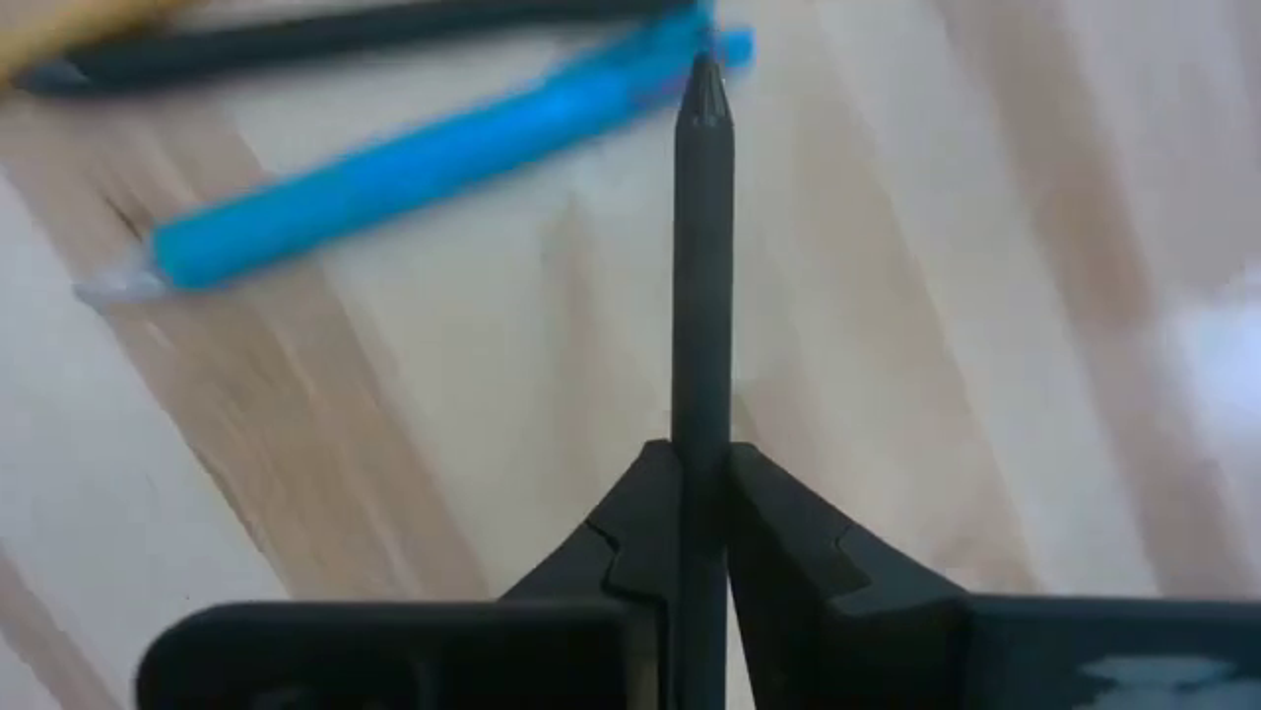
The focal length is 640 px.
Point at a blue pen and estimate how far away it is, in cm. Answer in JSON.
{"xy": [426, 160], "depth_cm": 13.0}
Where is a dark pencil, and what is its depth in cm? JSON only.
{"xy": [702, 257], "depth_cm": 9.6}
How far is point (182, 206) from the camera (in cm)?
12.6
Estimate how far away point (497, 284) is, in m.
0.15
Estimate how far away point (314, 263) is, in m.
0.13
